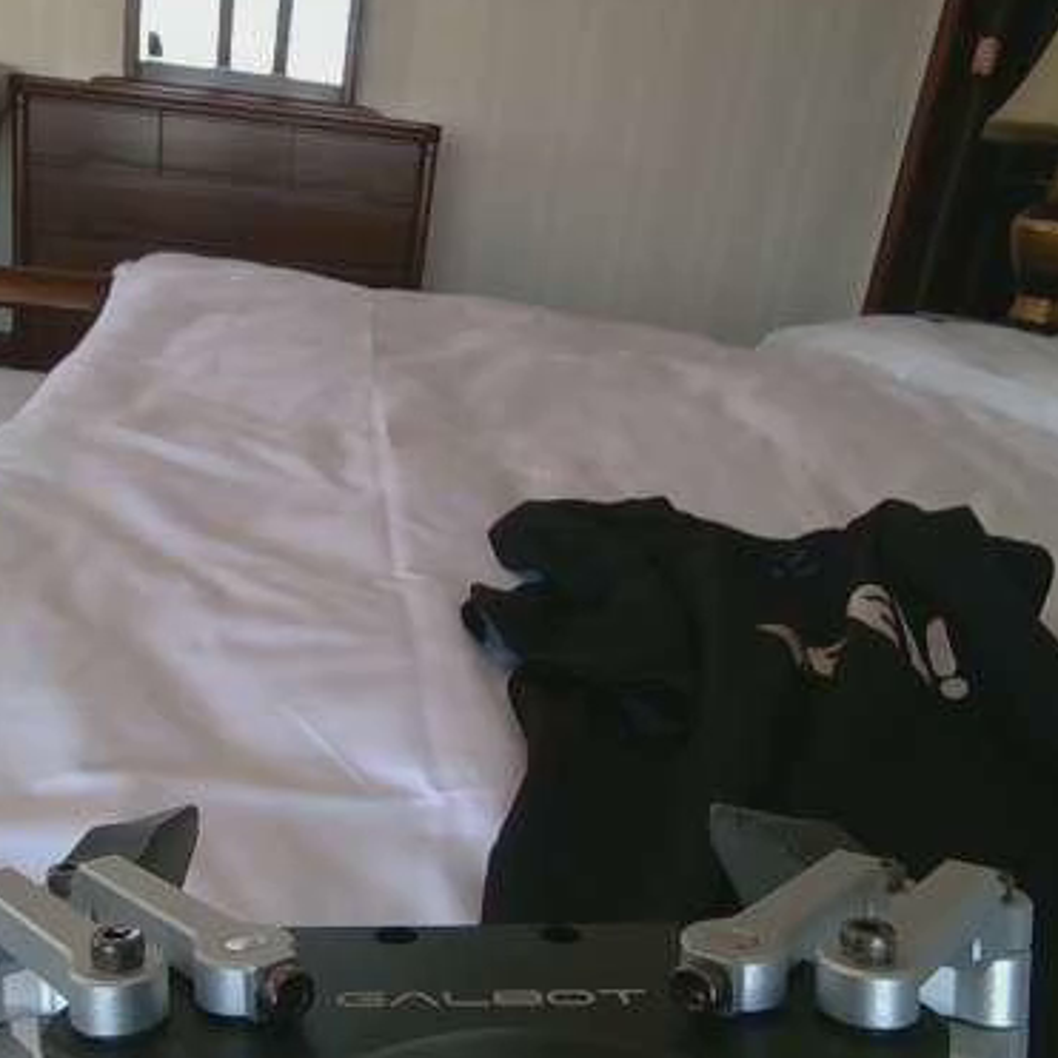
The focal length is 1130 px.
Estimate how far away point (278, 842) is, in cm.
39.1
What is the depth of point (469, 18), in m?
3.419
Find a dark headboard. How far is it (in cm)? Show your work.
Pixel: (135, 169)
Edges: (17, 172), (430, 192)
Size in the image = √((430 - 17)² + (192 - 172)²) = 413 px
Actual size ≈ 112.8 cm
Depth = focal length × actual size / size in the image = 1130 × 112.8 / 413 = 308.6 cm
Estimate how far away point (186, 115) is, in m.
3.022
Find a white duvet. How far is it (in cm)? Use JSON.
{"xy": [178, 591], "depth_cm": 56.8}
